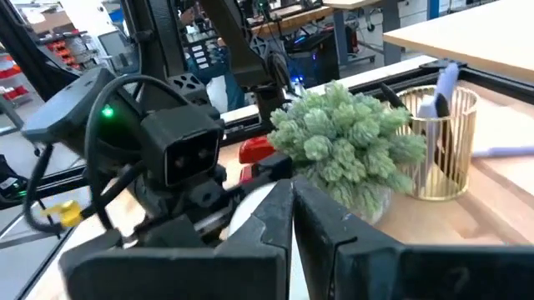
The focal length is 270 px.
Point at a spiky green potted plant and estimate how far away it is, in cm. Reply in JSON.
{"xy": [335, 132], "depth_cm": 23.5}
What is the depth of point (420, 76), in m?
0.549
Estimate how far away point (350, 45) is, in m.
2.789
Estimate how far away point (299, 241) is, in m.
0.093
